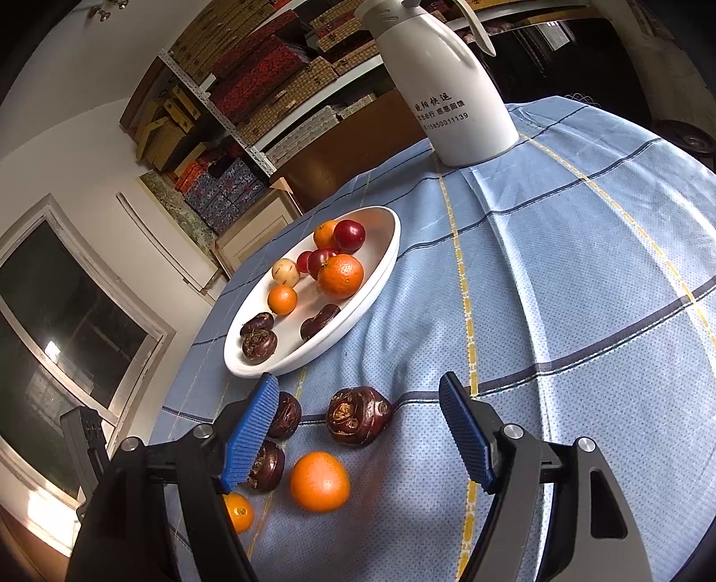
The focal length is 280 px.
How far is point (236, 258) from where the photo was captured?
1454 mm

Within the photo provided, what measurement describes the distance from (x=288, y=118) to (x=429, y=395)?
1.279 metres

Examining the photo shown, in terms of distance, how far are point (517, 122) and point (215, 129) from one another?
1653 millimetres

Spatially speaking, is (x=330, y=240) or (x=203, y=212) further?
(x=203, y=212)

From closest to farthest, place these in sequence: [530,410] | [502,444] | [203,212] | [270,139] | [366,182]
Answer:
[502,444] → [530,410] → [366,182] → [270,139] → [203,212]

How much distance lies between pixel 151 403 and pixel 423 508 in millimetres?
1377

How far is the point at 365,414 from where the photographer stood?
156 mm

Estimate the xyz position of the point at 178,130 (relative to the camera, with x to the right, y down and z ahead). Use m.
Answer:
(-1.017, -0.979, 1.058)

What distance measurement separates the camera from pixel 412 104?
31.8 centimetres

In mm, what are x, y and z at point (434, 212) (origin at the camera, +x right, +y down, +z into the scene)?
(87, -108, 303)

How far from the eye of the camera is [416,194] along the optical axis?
36.2cm

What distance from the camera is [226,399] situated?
0.311 m

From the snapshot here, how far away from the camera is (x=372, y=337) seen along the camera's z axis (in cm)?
22.5

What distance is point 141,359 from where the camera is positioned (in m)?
1.077

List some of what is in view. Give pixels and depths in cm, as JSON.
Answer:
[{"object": "white oval plate", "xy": [381, 278], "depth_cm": 22.4}, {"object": "white thermos jug", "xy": [441, 81], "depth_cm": 25.8}, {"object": "orange", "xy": [319, 481], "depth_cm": 12.8}, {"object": "dark fruit", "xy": [357, 417], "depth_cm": 15.7}]

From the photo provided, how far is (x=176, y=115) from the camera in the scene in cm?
101.0

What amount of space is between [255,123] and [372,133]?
0.550 meters

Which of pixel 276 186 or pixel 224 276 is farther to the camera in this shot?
pixel 224 276
